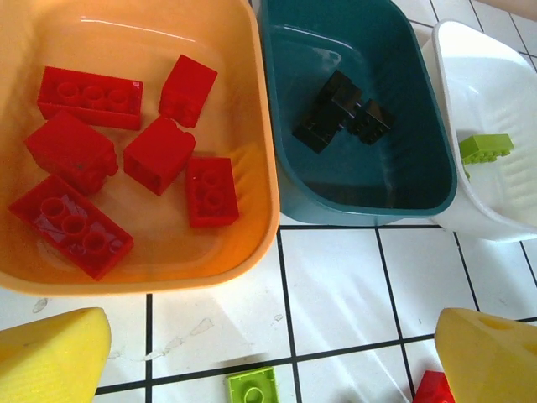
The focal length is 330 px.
Determine which of the red brick @ (434, 388) and the lime green plate @ (252, 388) is farther from the gripper's fingertips and name it. Answer: The red brick
Identify which of the orange tub @ (252, 210) and the teal tub @ (419, 193) is farther from the gripper's fingertips. Answer: The teal tub
